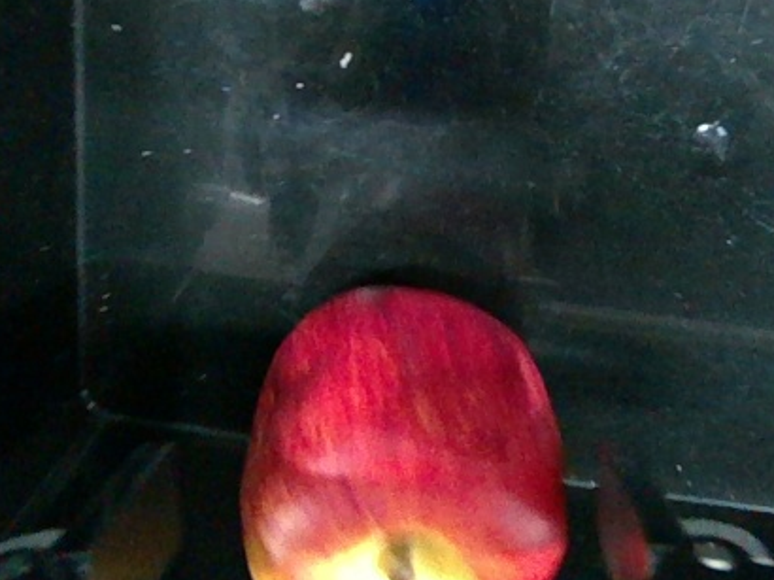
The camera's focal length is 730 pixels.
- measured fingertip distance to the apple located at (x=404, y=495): 3.0 centimeters
